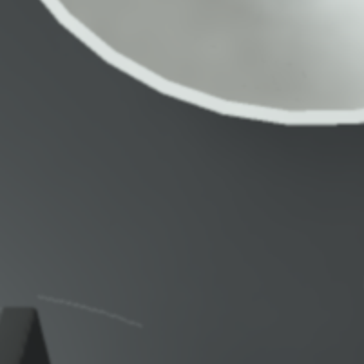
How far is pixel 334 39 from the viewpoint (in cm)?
20.6

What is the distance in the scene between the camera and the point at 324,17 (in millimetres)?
212

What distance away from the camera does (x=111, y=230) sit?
0.217 metres

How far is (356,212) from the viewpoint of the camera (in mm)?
206

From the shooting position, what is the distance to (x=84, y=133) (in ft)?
0.732

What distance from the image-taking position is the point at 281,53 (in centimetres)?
20.3

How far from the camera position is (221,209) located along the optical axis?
8.37 inches
